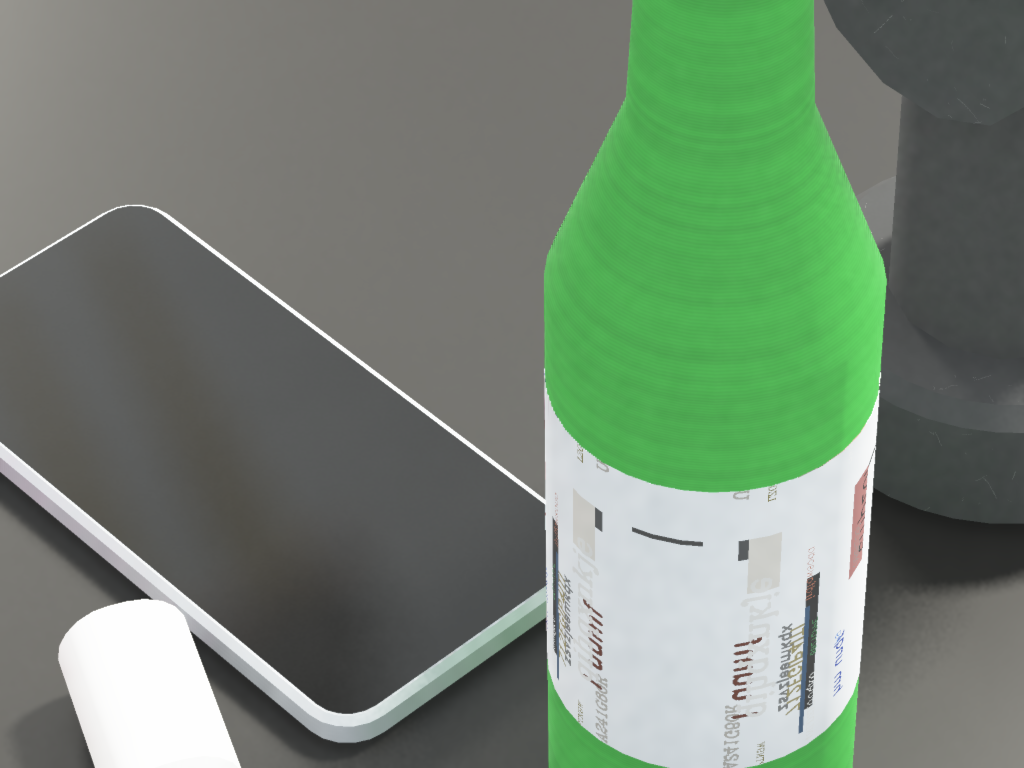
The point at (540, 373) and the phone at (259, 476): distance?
7.1 centimeters
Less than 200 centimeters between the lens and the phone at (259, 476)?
Yes
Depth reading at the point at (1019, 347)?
85.2 centimeters
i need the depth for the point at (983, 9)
77.5 centimeters
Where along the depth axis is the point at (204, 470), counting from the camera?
87.2 centimeters
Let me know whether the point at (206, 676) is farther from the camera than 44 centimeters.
Yes
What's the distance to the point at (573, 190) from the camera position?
94.5 centimeters
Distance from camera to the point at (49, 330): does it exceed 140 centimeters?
No
